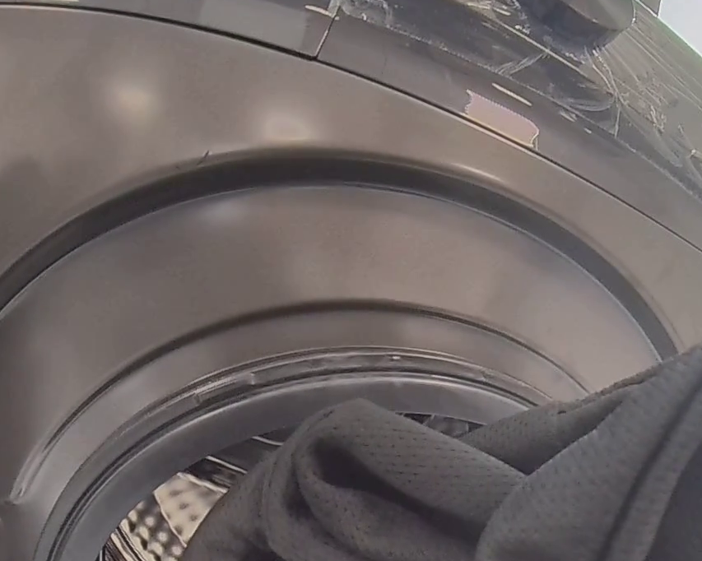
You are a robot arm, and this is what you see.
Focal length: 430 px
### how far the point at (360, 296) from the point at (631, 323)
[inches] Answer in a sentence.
The vector from the point at (360, 296) to the point at (631, 323) has a length of 5.1 inches.

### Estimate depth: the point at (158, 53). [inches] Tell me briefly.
The depth at the point at (158, 53) is 5.7 inches.

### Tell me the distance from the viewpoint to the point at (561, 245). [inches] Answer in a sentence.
The point at (561, 245) lies at roughly 6.7 inches from the camera.

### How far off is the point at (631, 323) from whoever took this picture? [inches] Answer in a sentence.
The camera sees the point at (631, 323) at a depth of 6.9 inches.

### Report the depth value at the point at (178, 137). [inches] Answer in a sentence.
In this image, the depth of the point at (178, 137) is roughly 5.8 inches.

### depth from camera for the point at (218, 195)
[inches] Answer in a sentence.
Seen from the camera, the point at (218, 195) lies at a depth of 6.0 inches.

